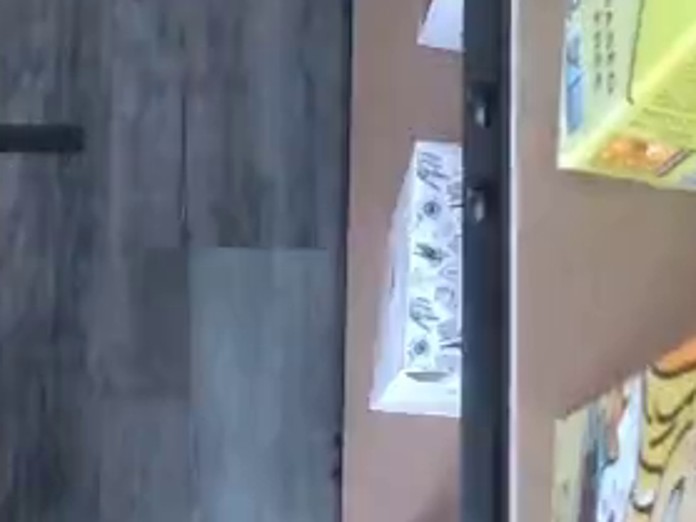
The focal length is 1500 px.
The scene depth at point (58, 335) is 99.3 cm.
Measured from the camera, point (644, 188) is 28.1 cm away.
The segment joining point (58, 335) and the top shelf at (652, 223) has a length of 75.4 cm.
Of point (76, 475) and the top shelf at (652, 223), the one farther from the camera is point (76, 475).
